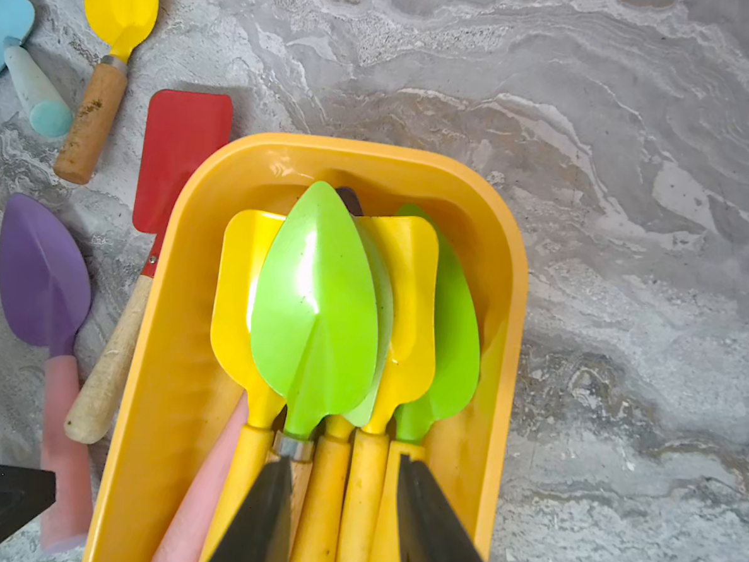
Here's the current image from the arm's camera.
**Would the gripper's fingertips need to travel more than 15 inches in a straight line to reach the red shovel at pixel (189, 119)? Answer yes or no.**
no

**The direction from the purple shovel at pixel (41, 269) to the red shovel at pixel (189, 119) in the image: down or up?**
up

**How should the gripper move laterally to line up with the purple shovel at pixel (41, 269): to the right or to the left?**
left

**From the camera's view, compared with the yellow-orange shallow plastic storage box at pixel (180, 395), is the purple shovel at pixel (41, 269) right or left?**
left

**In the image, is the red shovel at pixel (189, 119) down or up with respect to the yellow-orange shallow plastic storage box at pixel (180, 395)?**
up

